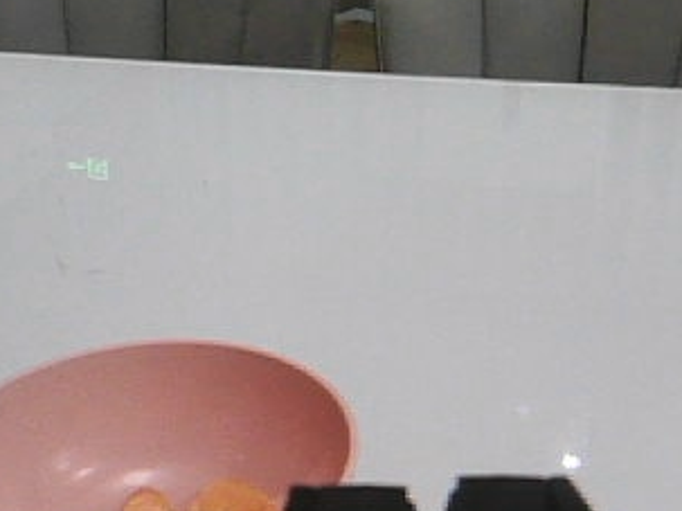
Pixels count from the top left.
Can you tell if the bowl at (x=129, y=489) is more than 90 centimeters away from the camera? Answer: no
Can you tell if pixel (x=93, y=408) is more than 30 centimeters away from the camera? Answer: yes
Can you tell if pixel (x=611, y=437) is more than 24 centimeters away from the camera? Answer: yes
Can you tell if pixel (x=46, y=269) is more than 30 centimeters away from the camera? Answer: yes
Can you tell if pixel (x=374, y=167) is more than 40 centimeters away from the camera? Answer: yes
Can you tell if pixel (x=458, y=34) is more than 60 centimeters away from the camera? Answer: yes
